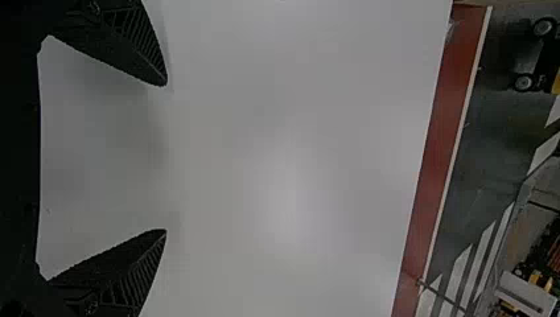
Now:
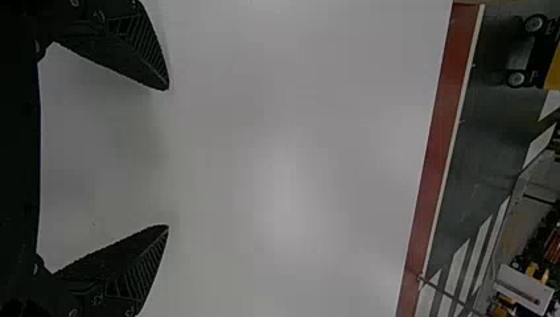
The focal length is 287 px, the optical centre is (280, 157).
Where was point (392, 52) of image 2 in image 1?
[388, 41]
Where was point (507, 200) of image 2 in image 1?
[511, 206]
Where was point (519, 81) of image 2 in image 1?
[526, 85]
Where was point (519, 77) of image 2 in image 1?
[527, 81]
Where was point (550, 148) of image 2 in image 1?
[556, 155]
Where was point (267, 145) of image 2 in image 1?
[246, 135]
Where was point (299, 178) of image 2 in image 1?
[283, 173]
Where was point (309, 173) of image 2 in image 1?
[295, 168]
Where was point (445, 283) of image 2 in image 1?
[446, 289]
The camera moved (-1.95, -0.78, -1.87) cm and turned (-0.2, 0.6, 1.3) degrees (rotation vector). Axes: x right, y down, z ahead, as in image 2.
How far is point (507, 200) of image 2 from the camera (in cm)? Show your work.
In image 1: (511, 206)
Lens distortion: small
Corrected for the turn = (511, 206) rotated by (0.2, -0.6, -1.3) degrees = (507, 199)
Disparity in y = 199 - 200 = -1 px, too small to triangulate
Depth: about 505.4 cm
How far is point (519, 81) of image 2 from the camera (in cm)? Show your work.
In image 1: (526, 85)
Lens distortion: small
Corrected for the turn = (526, 85) rotated by (0.2, -0.6, -1.3) degrees = (519, 79)
Disparity in y = 79 - 81 = -2 px, too small to triangulate
Depth: about 308.2 cm
